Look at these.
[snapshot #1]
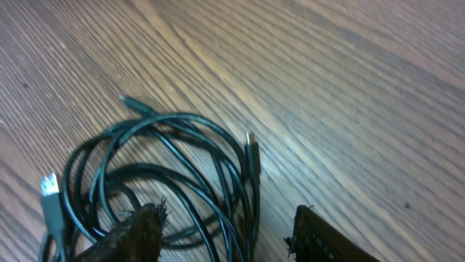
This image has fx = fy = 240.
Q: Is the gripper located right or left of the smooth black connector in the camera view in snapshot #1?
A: right
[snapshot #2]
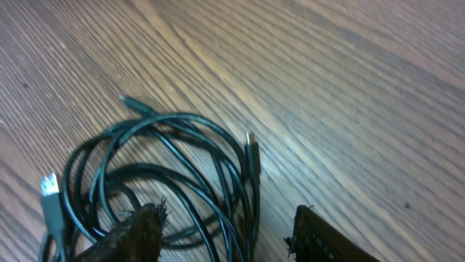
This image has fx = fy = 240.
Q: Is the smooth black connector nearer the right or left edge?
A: left
